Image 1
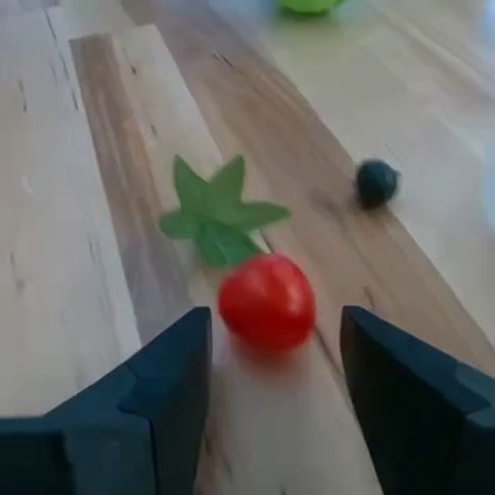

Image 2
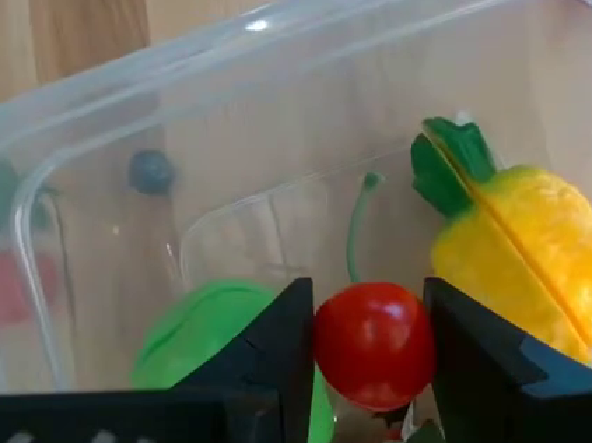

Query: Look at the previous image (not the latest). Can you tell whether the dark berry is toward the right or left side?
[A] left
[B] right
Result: B
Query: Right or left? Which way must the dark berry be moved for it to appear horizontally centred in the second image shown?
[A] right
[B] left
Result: A
